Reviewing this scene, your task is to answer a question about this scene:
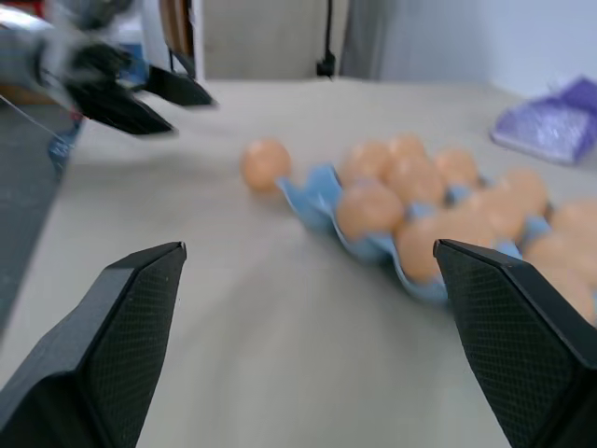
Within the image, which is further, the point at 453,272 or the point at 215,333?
the point at 215,333

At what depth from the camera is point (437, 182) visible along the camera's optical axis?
0.865 ft

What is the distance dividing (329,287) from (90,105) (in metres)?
0.244

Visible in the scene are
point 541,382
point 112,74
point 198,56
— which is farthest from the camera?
point 198,56

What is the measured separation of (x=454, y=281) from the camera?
9.4 cm

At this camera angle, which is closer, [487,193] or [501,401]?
[501,401]

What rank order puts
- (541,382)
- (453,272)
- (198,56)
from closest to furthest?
(541,382) → (453,272) → (198,56)

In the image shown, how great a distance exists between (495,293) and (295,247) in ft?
0.595

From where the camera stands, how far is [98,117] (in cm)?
30.6

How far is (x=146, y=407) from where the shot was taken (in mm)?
75

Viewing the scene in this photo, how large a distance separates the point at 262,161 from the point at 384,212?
0.119 meters

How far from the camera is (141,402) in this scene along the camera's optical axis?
7.2cm

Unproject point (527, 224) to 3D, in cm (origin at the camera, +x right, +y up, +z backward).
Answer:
(15.5, -0.1, -24.1)

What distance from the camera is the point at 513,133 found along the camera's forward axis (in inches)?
20.12

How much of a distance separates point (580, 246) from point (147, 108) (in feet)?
1.070

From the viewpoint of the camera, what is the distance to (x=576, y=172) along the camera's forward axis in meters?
0.443

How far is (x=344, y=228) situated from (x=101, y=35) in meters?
0.245

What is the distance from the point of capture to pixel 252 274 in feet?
0.739

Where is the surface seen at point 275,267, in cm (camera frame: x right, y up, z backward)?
(-1.1, -2.8, -23.3)

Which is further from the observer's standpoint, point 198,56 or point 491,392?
point 198,56

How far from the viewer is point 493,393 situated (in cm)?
7.5

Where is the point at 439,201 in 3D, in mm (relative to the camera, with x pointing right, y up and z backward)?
(104, 16, -261)
